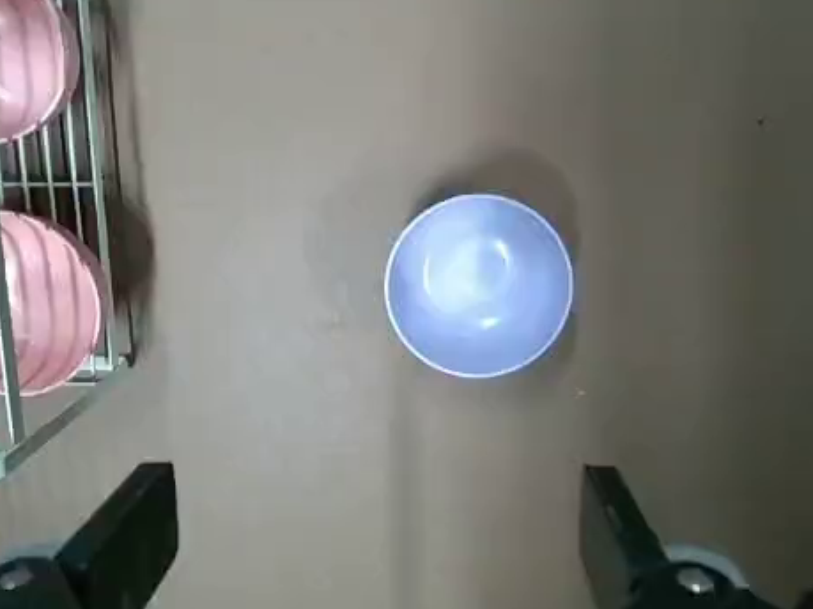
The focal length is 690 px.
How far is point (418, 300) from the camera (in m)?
0.524
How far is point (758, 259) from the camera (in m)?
0.536
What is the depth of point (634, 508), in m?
0.120
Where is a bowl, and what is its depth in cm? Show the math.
Location: (477, 271)
Edge pixels: (385, 286), (572, 286)
Size in the image = 572 - 385 = 187 px
Actual size ≈ 13.7 cm
Distance from the camera = focal length × actual size / size in the image = 690 × 13.7 / 187 = 50.6 cm
